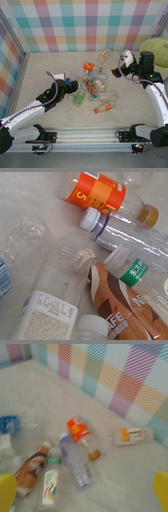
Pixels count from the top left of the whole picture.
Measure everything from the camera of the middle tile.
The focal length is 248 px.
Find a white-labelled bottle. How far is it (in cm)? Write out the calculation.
Position in the image: (42, 330)
Edge pixels: (20, 316), (71, 333)
Span in the image = √((71 - 20)² + (333 - 316)²) = 54 px
True span ≈ 4.8 cm
Distance = focal length · true span / span in the image = 248 · 4.8 / 54 = 22.0 cm
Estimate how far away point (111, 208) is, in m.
0.368
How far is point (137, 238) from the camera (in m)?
0.345
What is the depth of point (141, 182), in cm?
45.8
